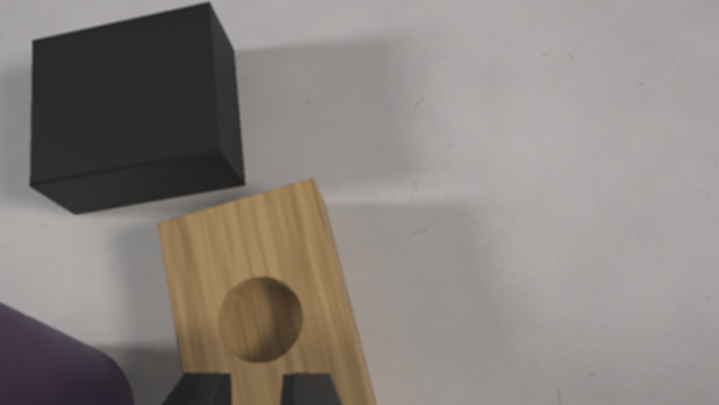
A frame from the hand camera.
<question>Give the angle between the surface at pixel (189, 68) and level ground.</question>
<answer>~0 deg</answer>
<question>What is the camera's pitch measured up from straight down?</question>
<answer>~21 deg</answer>
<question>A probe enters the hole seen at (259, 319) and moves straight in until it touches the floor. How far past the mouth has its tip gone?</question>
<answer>~1.0 cm</answer>
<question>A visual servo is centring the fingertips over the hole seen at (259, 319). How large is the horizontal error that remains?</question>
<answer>~2.7 cm</answer>
